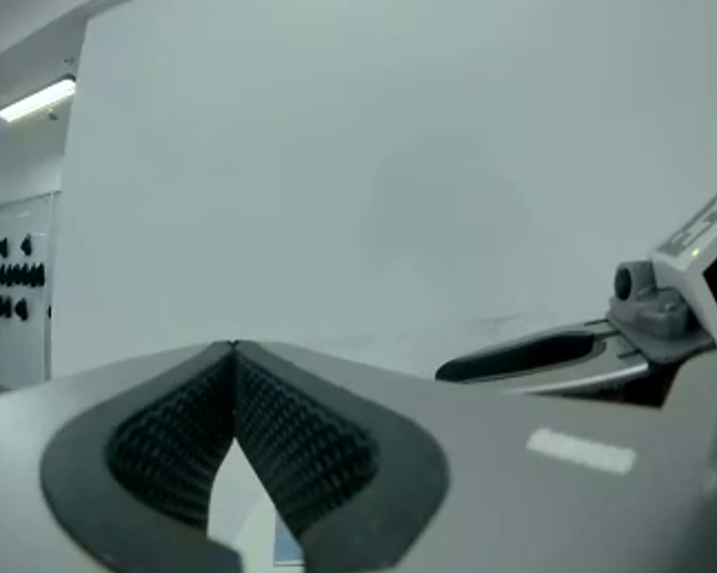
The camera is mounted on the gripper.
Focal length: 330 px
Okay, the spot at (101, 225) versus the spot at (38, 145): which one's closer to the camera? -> spot at (101, 225)
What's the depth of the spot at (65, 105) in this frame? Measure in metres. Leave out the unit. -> 2.128
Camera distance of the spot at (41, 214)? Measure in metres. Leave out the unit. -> 2.743
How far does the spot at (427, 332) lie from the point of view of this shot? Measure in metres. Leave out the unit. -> 0.659
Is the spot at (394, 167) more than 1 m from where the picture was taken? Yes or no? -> no
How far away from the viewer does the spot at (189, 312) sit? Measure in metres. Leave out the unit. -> 0.664
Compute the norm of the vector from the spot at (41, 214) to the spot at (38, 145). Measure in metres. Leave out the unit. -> 0.881
